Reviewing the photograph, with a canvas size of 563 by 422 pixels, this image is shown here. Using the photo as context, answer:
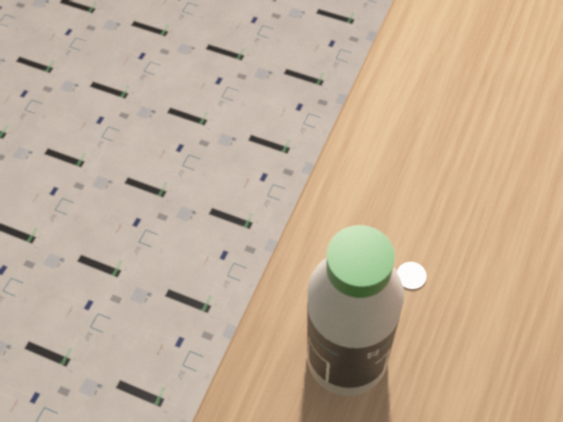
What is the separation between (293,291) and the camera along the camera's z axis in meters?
0.490

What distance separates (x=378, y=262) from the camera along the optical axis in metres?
0.350

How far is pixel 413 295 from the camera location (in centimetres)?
48.7

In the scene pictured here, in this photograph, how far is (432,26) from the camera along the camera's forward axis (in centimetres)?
59.2

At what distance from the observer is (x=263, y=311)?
48.4cm

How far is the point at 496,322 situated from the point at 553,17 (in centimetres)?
25.2

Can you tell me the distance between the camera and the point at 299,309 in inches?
19.07

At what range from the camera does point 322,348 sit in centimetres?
40.7

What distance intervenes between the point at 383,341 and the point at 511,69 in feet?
0.883

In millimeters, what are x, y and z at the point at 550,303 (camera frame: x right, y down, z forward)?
(162, 56, 482)

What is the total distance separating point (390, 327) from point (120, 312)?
911 millimetres

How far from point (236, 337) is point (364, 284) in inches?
6.00

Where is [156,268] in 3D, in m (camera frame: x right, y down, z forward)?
(-0.200, 0.092, 1.270)

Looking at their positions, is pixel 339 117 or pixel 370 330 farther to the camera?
pixel 339 117

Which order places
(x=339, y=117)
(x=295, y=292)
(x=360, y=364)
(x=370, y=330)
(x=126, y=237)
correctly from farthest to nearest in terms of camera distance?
(x=126, y=237), (x=339, y=117), (x=295, y=292), (x=360, y=364), (x=370, y=330)

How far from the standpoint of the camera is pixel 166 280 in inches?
49.60

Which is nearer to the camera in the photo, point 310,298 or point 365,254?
point 365,254
